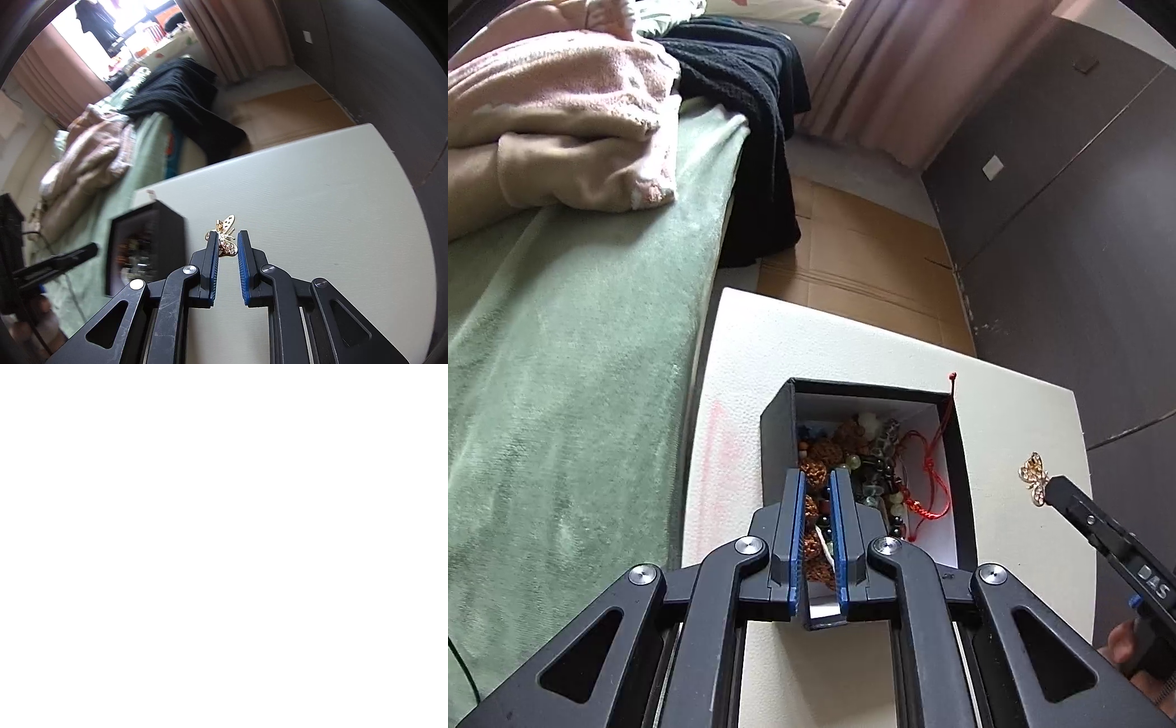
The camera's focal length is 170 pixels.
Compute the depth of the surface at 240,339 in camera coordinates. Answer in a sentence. The camera is separated from the surface at 240,339 by 12.9 cm.
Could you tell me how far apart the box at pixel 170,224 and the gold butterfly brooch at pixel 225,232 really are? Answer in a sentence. The distance of the box at pixel 170,224 from the gold butterfly brooch at pixel 225,232 is about 8.6 cm.
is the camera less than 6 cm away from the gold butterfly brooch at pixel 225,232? no
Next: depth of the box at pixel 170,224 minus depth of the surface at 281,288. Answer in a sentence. In this image, the box at pixel 170,224 is behind the surface at 281,288 by roughly 13.6 cm.
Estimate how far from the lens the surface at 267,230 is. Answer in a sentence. In camera coordinates, the surface at 267,230 has a depth of 18.0 cm.
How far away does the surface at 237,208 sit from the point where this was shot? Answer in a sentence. From the look of it, the surface at 237,208 is 20.8 cm from the camera.
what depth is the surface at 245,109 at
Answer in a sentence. The surface at 245,109 lies at roughly 104.5 cm from the camera.
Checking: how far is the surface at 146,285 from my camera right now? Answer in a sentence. The surface at 146,285 has a depth from the camera of 6.3 cm.
